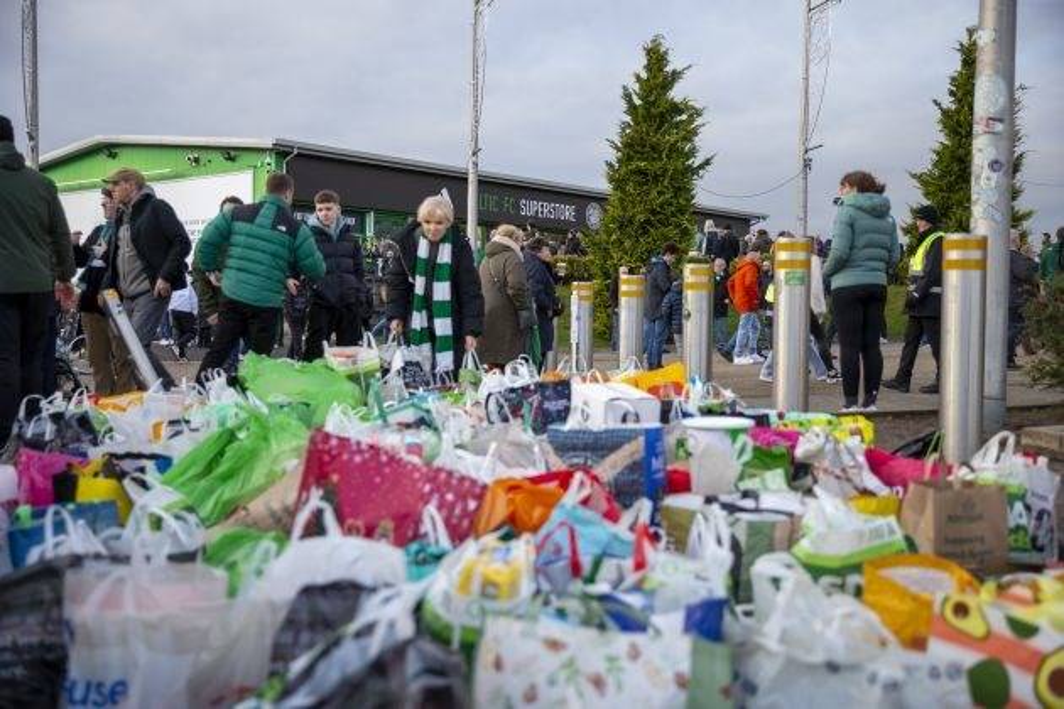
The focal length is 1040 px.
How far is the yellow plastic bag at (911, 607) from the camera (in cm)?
230.1
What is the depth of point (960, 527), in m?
2.79
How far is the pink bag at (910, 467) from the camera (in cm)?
355.3
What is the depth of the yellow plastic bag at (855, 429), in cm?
408.2
